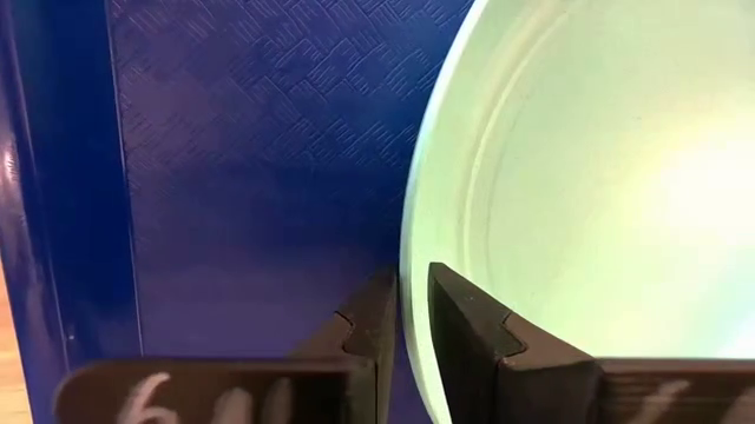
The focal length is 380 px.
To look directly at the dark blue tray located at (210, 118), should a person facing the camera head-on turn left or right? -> right
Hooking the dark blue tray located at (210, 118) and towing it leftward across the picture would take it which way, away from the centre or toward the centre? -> away from the centre
